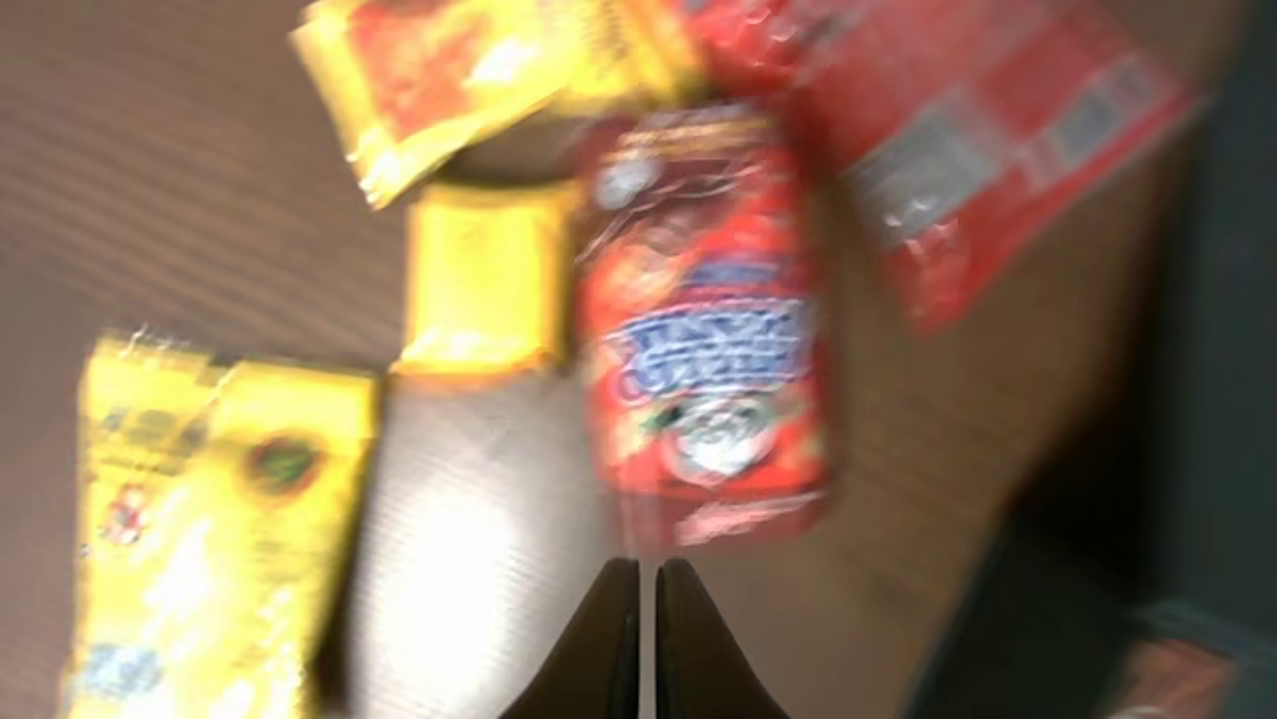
**Question:** Consider the yellow packet near (x=228, y=442). Is the red foil packet near (x=703, y=352) to its right or its left in the image?
**Answer:** Right.

**Question:** At a 200 mm opening, is the red foil packet near (x=703, y=352) too wide for the gripper fingers?
**Answer:** No.

